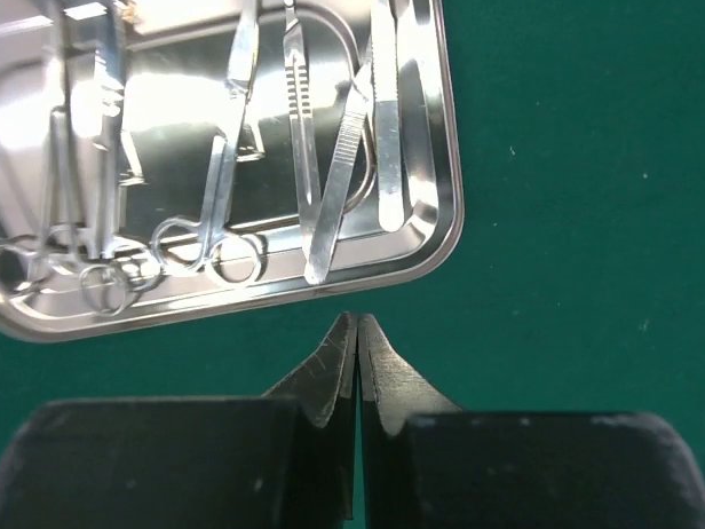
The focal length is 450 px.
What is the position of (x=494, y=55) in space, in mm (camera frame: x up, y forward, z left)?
(91, 195, -62)

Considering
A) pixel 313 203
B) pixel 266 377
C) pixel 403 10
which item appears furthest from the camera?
pixel 266 377

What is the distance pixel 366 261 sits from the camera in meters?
0.225

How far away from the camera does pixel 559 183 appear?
21.1 cm

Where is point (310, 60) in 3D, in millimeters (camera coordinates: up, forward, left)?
(88, 196, 18)

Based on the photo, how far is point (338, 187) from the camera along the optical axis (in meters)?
0.213

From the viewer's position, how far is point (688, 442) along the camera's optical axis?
0.257m

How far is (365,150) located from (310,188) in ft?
0.102

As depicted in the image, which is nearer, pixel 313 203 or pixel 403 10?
pixel 403 10

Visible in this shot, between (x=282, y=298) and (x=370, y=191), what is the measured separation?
0.071 meters

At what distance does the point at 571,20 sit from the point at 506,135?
5.3 cm

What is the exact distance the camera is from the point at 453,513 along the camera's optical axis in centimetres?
2.9

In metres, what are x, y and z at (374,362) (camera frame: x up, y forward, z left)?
(-0.022, 0.099, -0.005)

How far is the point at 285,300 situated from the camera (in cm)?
23.3

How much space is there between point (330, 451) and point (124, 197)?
8.18 inches

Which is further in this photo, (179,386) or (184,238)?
(179,386)

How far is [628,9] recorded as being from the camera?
0.615 feet

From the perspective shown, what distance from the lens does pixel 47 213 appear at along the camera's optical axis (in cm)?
22.0

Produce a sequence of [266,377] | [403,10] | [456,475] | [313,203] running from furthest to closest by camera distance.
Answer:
1. [266,377]
2. [313,203]
3. [403,10]
4. [456,475]

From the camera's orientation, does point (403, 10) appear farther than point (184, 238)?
No

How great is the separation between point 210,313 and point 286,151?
93mm

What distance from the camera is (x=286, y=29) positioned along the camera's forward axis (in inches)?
7.56

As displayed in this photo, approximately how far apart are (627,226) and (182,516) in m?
0.240
